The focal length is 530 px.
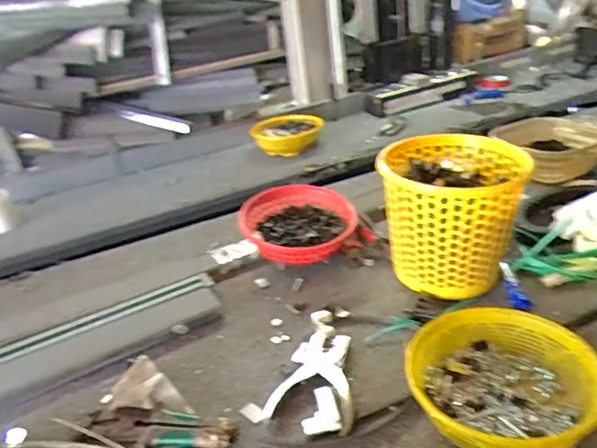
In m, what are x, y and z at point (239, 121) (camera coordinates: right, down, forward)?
(-0.234, -0.408, 2.109)

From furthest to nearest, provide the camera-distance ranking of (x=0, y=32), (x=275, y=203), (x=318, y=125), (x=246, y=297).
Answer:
1. (x=318, y=125)
2. (x=0, y=32)
3. (x=275, y=203)
4. (x=246, y=297)

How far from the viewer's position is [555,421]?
0.550 meters

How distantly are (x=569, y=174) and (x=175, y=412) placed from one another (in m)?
0.919

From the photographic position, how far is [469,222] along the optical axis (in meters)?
0.687

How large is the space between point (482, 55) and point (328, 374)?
2467mm

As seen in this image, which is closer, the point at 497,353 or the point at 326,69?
the point at 497,353

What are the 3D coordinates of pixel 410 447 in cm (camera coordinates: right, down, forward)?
(12.1, 24.1, 57.0)

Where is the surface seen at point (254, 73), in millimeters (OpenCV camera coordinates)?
(-174, -594, 2096)

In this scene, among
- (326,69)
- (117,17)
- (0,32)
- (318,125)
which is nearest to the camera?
(0,32)

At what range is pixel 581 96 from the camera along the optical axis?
7.348ft

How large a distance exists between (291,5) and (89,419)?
178.5 cm

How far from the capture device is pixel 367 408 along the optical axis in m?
0.635

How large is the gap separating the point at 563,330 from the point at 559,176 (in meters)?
0.604

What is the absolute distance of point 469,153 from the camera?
83.3 centimetres

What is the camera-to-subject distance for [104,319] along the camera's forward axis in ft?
2.767

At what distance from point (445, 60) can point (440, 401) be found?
7.152 ft

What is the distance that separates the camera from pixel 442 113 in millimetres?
2114

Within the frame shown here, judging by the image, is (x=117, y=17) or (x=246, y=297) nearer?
(x=246, y=297)

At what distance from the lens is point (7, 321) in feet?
2.833

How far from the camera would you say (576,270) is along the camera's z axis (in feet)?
2.615

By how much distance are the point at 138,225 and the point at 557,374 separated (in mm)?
1299

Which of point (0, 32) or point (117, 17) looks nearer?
point (0, 32)
